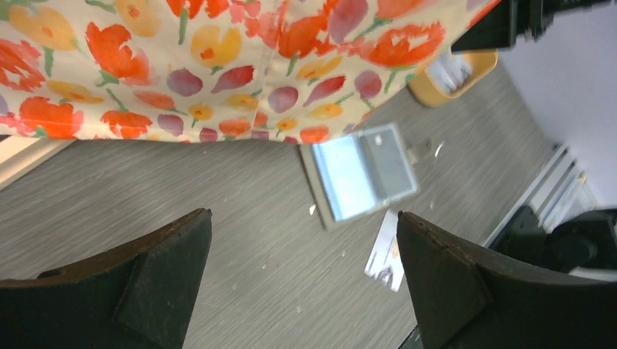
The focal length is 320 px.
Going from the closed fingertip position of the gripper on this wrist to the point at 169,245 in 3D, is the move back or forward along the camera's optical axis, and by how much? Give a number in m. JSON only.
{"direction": "back", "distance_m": 0.048}

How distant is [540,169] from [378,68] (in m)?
0.547

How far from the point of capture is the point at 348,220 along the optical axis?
1.204ft

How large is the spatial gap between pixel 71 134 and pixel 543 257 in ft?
1.738

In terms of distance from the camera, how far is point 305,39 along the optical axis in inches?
6.22

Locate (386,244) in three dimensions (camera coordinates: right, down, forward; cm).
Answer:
(9.7, 8.4, 38.9)

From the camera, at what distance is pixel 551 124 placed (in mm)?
619

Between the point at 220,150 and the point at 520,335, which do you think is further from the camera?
the point at 220,150

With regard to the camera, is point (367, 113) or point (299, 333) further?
point (299, 333)

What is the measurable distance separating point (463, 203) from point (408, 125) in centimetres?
14.3

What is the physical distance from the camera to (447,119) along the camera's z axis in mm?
493

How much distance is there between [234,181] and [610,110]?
2.147ft

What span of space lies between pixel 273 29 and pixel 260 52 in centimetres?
1.8

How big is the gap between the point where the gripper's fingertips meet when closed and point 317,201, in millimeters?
209

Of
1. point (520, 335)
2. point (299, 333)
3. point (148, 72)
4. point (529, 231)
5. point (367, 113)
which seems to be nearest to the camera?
point (520, 335)

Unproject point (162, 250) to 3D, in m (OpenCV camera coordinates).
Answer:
(-0.045, 0.023, 0.097)

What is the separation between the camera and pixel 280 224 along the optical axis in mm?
338

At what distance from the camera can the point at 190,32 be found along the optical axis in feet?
0.494

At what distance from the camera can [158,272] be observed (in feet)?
0.311

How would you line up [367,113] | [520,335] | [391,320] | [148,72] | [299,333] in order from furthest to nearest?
1. [391,320]
2. [299,333]
3. [367,113]
4. [148,72]
5. [520,335]

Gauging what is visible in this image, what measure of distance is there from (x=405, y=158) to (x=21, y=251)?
40.6 cm

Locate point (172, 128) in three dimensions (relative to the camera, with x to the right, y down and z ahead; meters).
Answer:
(-0.108, -0.038, 0.248)

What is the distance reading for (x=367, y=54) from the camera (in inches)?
6.99

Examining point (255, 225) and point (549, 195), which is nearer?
point (255, 225)

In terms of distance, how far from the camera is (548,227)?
53.8 centimetres

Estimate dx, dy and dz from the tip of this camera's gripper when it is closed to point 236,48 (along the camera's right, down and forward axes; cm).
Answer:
(-3.4, -8.4, 1.1)

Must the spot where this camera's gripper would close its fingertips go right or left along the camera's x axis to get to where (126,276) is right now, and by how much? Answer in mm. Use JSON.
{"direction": "left", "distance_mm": 43}
